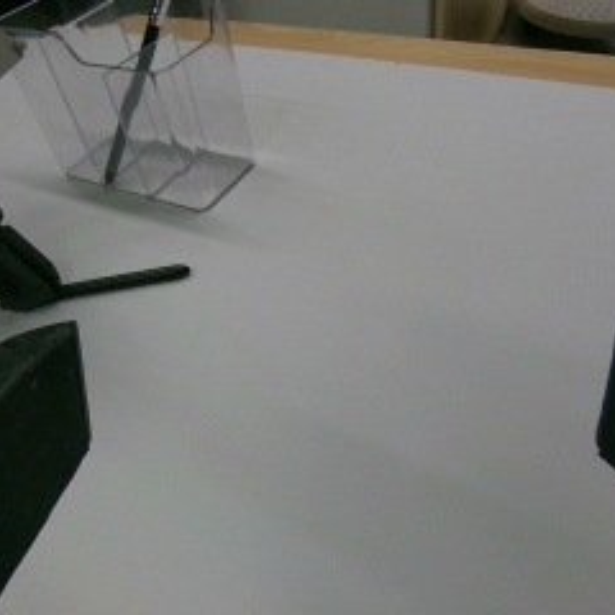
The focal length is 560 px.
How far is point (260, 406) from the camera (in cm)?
23.0
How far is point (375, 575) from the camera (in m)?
0.178
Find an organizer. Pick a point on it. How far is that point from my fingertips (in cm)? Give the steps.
Where the fingertips would meet: pixel (335, 339), depth ≈ 11.2 cm
Organizer: pixel (134, 103), depth ≈ 29.0 cm
Forward = object depth - fingertip depth = 29.0 - 11.2 = 17.8 cm
Right of the fingertips ≈ -9.0 cm
Down from the fingertips ≈ -11.2 cm
Total distance = √(forward² + right² + down²) = √(17.8² + (-9.0)² + (-11.2)²) = 22.9 cm
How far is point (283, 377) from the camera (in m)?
0.238
